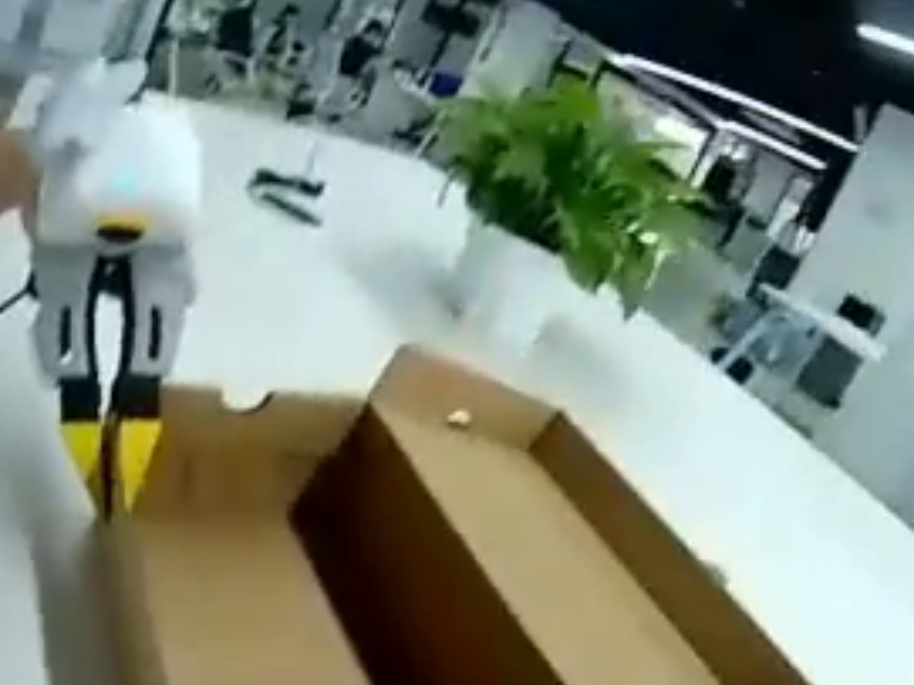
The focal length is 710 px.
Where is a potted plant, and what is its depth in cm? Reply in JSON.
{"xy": [575, 197], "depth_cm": 77.7}
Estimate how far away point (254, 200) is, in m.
1.00
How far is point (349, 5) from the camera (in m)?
5.08
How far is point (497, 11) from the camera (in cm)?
505.1
